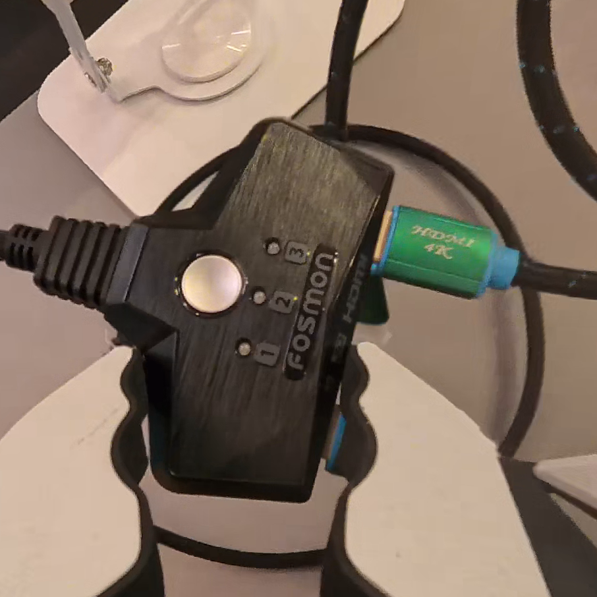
The distance of the green plug at pixel <434, 250> from the clamped switch at pixel <256, 315> is about 4.8 centimeters.
distance from the spot at <508, 153> to the spot at <259, 594> is roughly 27.8 centimeters
The distance from the camera to the green plug at pixel <434, 250> is 14.1 centimeters.
The estimated distance from the spot at <400, 420> to the spot at <111, 43> is 40.0 centimeters.
The distance between the camera and the clamped switch at pixel <256, 315> comes out to 12.9 centimeters.
